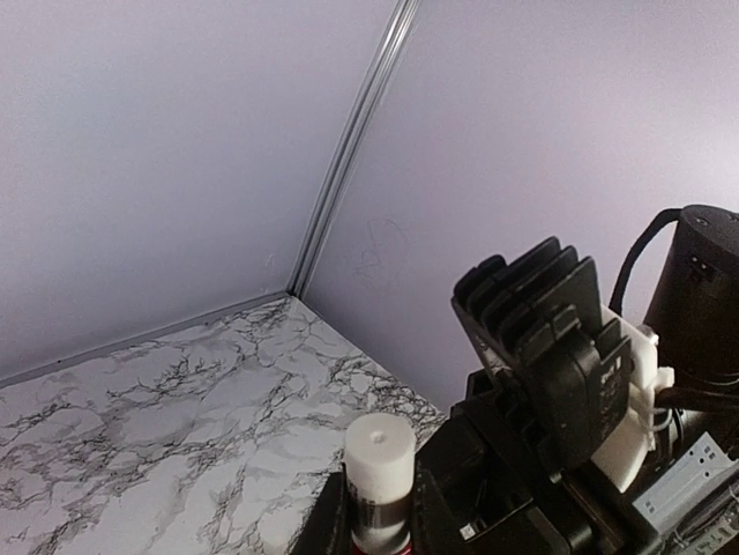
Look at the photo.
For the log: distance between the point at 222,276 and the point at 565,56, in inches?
28.3 in or so.
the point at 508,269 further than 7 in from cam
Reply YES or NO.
NO.
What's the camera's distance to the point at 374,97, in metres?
The point at 374,97 sits about 0.703 m away.
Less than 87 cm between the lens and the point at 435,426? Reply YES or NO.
YES.
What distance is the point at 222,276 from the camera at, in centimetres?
68.9 cm.
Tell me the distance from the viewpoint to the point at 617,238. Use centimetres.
Looks like 53.4 cm.
